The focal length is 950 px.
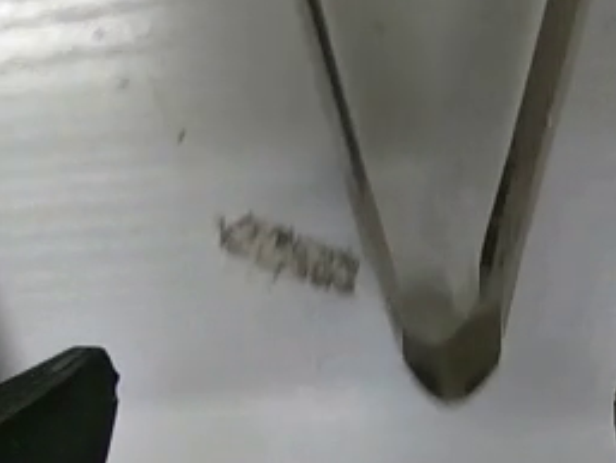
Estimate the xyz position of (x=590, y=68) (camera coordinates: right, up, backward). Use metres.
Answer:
(0.056, 0.032, -0.183)

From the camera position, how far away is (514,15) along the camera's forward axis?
0.180 m

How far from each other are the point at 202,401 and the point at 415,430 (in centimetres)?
4.8

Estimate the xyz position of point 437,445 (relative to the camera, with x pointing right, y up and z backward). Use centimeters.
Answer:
(3.0, -4.9, -21.3)

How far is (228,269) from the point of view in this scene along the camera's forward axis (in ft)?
0.660

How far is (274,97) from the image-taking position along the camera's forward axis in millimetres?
188

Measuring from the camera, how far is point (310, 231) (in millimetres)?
197

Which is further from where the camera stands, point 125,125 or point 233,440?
point 233,440

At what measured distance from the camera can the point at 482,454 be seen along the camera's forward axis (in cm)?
21.3

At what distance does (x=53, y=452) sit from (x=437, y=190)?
96 millimetres

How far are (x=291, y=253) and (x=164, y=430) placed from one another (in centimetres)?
5.2

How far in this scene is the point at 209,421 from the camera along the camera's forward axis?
21.4 centimetres

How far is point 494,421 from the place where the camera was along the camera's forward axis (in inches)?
8.28

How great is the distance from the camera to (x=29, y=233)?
7.91 inches

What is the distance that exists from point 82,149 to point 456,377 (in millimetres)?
93

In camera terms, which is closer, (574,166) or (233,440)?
(574,166)

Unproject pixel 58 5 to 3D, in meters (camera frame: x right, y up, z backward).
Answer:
(-0.047, 0.042, -0.185)

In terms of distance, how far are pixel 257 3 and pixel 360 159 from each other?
0.036 meters

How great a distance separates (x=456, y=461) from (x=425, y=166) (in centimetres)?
7.1

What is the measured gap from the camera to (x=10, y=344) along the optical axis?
210 millimetres
